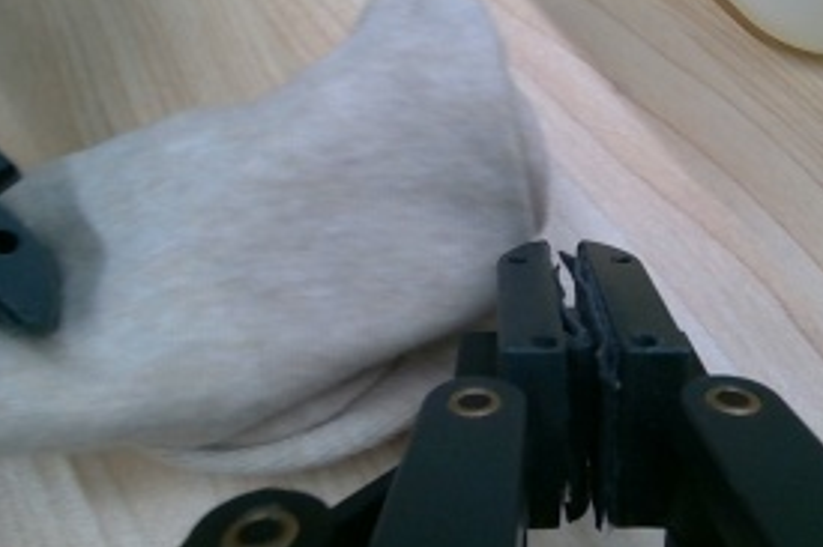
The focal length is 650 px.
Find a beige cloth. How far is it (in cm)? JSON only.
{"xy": [276, 231], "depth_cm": 7.9}
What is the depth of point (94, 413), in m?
0.071
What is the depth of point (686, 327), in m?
0.122
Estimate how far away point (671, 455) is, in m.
0.069
